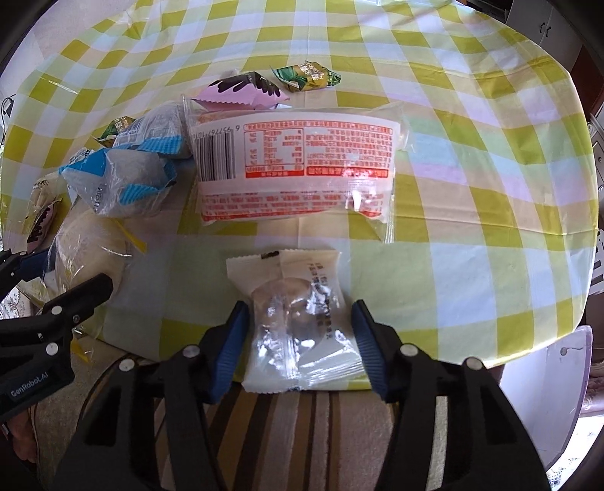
range to the pink pack @ (241,92) (inches) ... 3.7
the small cream-white wrapped pastry @ (298,321) depth from viewpoint (inches) ... 4.2
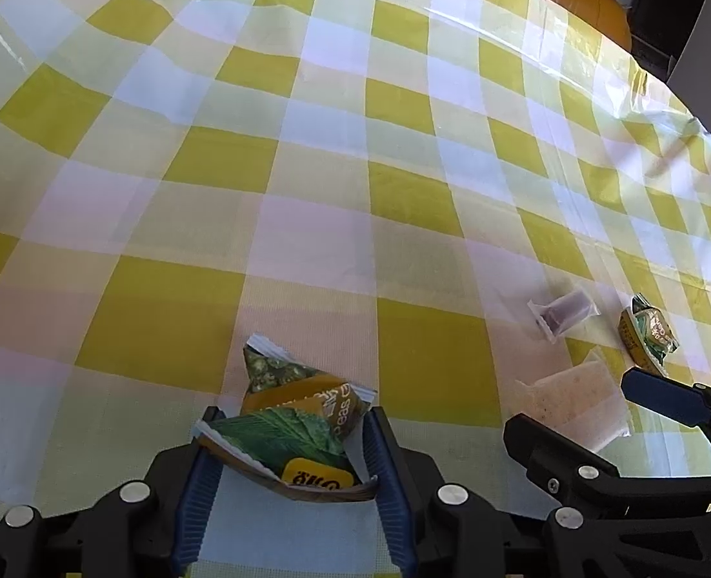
range to the green pea snack packet @ (294,408) (inches) ... 3.9
the point at (11,234) depth from viewpoint (inches) ... 5.2
